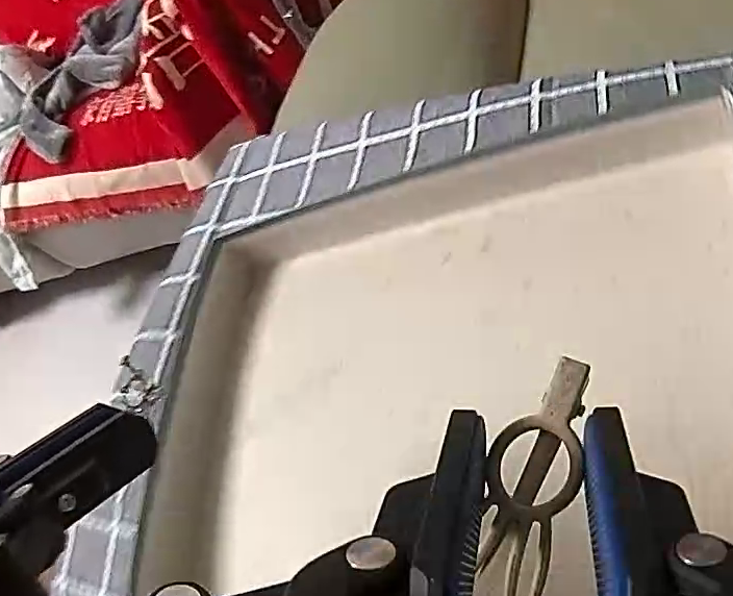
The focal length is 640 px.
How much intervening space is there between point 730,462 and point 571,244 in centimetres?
12.2

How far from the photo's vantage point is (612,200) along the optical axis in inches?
10.73

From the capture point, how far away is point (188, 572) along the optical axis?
0.288m

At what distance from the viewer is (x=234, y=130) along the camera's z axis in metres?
0.900

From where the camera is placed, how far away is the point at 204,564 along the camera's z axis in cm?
28.8

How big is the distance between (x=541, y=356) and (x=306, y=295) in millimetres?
145

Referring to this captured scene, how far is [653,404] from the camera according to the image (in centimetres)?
21.2

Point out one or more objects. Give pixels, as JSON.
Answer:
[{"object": "brass-coloured clip", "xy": [530, 477]}]

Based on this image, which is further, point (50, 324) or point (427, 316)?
point (50, 324)

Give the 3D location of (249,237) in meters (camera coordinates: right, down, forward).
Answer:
(-0.069, -0.034, 0.369)

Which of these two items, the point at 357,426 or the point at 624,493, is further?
the point at 357,426

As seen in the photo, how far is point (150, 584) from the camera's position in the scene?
26.8 centimetres

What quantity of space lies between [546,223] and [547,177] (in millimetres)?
24

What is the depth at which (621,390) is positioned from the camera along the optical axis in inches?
8.75

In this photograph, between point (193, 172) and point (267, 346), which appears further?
point (193, 172)

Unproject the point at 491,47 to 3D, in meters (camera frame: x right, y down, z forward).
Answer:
(0.111, -0.236, 0.564)

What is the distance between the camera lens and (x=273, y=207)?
425 mm

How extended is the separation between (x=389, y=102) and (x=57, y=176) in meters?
0.939
